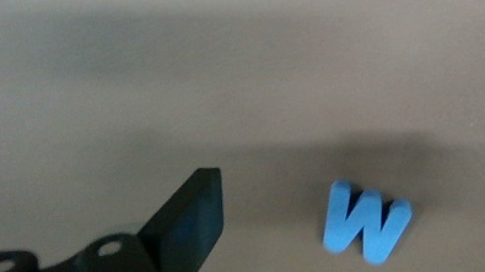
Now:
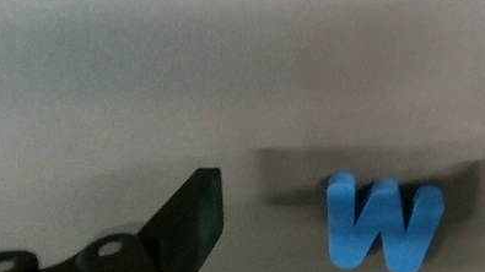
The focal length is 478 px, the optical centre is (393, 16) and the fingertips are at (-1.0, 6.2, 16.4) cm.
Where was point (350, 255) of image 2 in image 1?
[339, 242]
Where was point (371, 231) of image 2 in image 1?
[357, 225]
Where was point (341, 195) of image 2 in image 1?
[339, 197]
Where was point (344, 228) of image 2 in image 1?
[337, 221]
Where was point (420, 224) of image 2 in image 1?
[393, 226]
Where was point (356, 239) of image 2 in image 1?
[345, 230]
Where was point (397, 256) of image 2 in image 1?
[372, 247]
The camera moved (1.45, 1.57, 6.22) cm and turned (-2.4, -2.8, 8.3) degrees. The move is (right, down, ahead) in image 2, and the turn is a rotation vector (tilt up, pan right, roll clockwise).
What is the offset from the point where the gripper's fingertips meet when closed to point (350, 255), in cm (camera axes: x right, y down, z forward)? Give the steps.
In image 1: (339, 242)
Lens distortion: small
Without the rotation = (339, 242) rotated by (2.4, 2.8, -8.3) degrees = (394, 221)
Shift in x = 394 - 350 = 44 px
Pixels from centre = 394 - 393 = 1 px
Depth = (focal length * move right - pixels from centre * move ahead) / shift = (478 * 1.45 - 1 * 6.22) / 44 = (693.1 - 6.22) / 44 = 686.88 / 44 = 15.6 cm
Right of the camera = (x - centre x) * depth / focal length = (350 - 393) * 15.6 / 478 = -1.4 cm
Down from the camera = (y - centre y) * depth / focal length = (255 - 16) * 15.6 / 478 = 7.8 cm
From the fingertips = (right, down, depth) - fingertips = (-1.4, 7.8, 15.6) - (-1.0, 6.2, 16.4) = (-0.4, 1.6, -0.8) cm
If I closed now, would that point be between the fingertips? maybe
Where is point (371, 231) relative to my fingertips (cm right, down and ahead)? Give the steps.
In image 1: (357, 225)
Lens distortion: small
Without the rotation = (357, 225) rotated by (2.4, 2.8, -8.3) degrees = (409, 203)
Shift in x = 409 - 371 = 38 px
Pixels from centre = 409 - 393 = 16 px
Depth = (focal length * move right - pixels from centre * move ahead) / shift = (478 * 1.45 - 16 * 6.22) / 38 = (693.1 - 99.52) / 38 = 593.58 / 38 = 15.6 cm
Right of the camera = (x - centre x) * depth / focal length = (371 - 393) * 15.6 / 478 = -0.7 cm
Down from the camera = (y - centre y) * depth / focal length = (231 - 16) * 15.6 / 478 = 7.0 cm
From the fingertips = (right, down, depth) - fingertips = (-0.7, 7.0, 15.6) - (-1.0, 6.2, 16.4) = (0.3, 0.8, -0.8) cm
If I closed now, would that point be between the fingertips? yes
